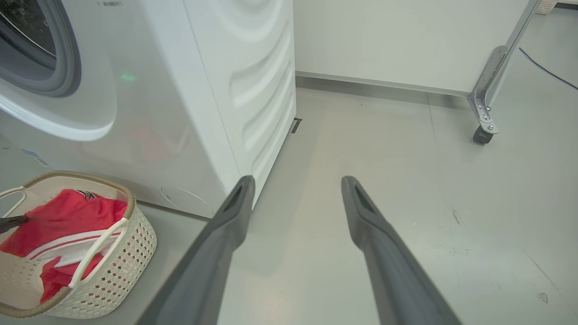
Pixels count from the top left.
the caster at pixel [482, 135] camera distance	62 centimetres
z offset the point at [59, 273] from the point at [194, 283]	31 centimetres
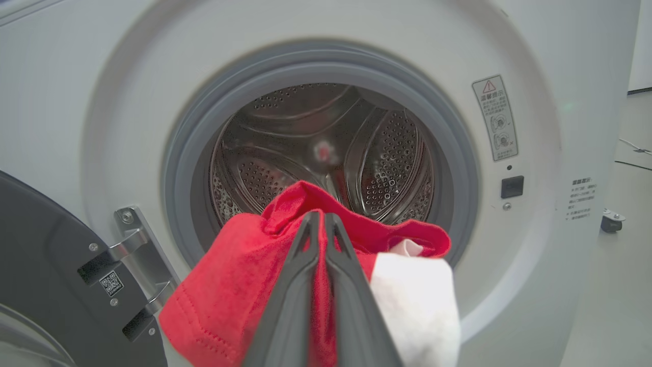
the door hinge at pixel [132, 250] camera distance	24 centimetres
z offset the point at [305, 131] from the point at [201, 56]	34 centimetres
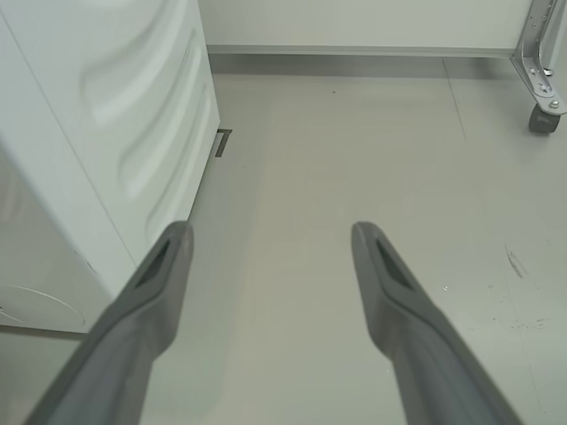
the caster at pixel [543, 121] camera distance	71 centimetres
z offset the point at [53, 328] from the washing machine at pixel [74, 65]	14 centimetres
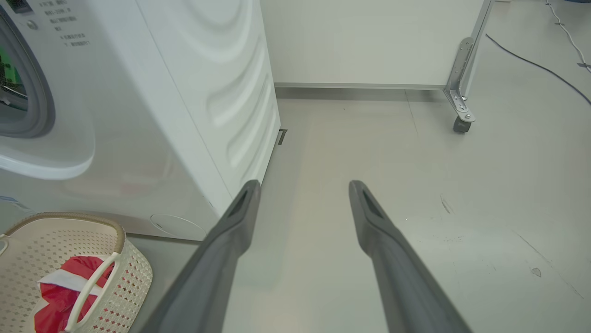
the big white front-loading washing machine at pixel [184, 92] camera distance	29 centimetres
